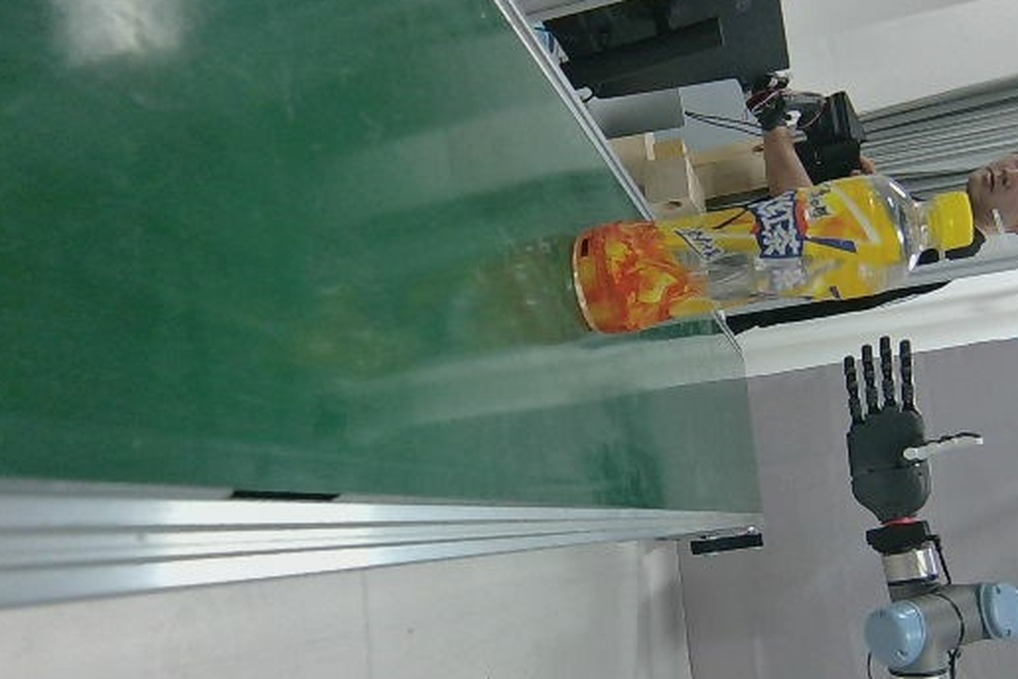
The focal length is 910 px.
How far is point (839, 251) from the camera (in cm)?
53.5
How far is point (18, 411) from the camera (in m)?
0.15
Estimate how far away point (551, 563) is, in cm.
104.0
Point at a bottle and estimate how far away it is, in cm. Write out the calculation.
Pixel: (847, 237)
Opposite edges: (764, 200), (782, 297)
Apparent size = √((782 − 764)² + (297 − 200)²) = 99 px
Physical size ≈ 5.9 cm
Depth = focal length × physical size ÷ apparent size = 910 × 5.9 ÷ 99 = 54.2 cm
